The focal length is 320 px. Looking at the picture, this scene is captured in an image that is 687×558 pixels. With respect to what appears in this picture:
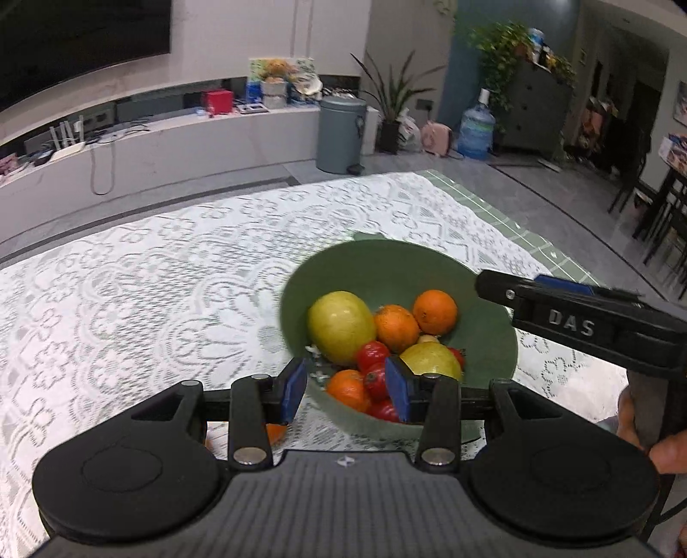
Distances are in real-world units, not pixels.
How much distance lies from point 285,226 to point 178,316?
212mm

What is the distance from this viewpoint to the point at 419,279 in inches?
12.74

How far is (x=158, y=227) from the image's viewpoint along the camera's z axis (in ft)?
1.426

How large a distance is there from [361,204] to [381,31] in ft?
6.060

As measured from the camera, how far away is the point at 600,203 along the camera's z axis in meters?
2.210

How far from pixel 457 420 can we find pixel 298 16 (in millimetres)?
2033

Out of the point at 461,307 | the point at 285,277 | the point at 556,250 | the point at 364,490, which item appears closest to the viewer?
the point at 364,490

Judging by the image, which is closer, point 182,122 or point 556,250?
point 556,250

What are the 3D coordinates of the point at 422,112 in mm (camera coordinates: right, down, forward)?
(595, -1346, 2170)

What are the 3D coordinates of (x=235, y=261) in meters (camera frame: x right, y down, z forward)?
(-0.140, -0.032, 0.391)

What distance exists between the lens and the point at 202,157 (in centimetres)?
141.9

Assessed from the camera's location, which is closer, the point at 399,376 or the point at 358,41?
the point at 399,376

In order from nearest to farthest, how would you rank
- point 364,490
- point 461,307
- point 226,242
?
point 364,490, point 461,307, point 226,242

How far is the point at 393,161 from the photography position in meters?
1.890

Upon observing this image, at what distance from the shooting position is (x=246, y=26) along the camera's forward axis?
1.243m

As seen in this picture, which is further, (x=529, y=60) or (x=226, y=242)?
(x=529, y=60)

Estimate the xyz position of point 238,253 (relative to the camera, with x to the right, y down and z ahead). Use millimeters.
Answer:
(-140, -44, 405)

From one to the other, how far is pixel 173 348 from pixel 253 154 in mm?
1511

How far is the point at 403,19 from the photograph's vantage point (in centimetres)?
156.1

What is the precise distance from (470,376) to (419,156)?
6.799ft

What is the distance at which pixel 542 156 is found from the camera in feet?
9.149

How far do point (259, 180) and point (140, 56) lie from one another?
0.969 metres

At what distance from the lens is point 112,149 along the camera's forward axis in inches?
44.36
